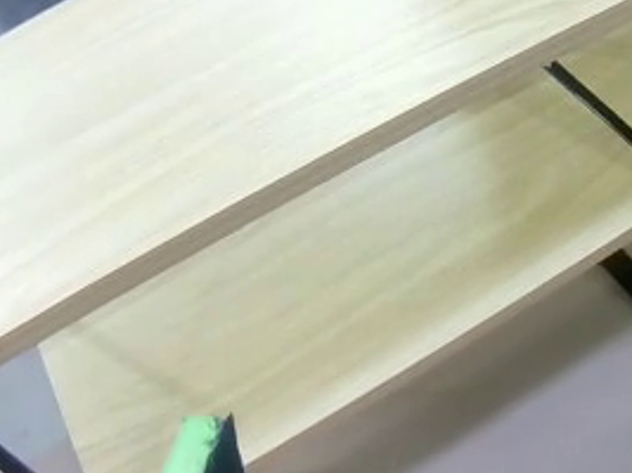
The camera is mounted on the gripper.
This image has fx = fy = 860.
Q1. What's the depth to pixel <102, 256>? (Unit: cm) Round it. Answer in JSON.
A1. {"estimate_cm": 34}

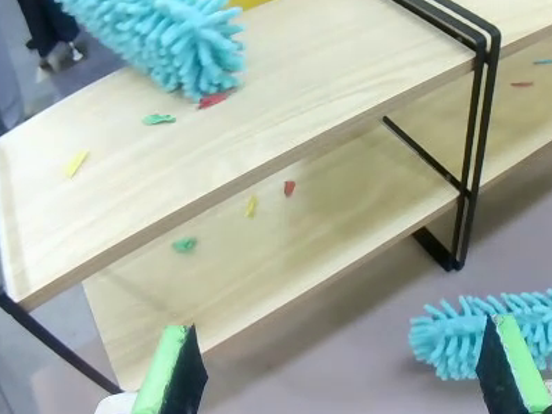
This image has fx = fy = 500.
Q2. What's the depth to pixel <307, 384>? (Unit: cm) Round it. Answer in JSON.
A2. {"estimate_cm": 58}

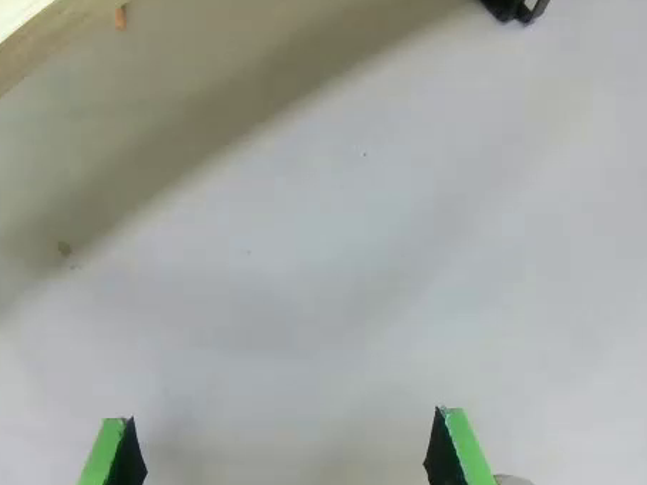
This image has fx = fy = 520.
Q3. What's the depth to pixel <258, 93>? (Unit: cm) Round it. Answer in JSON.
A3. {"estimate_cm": 26}

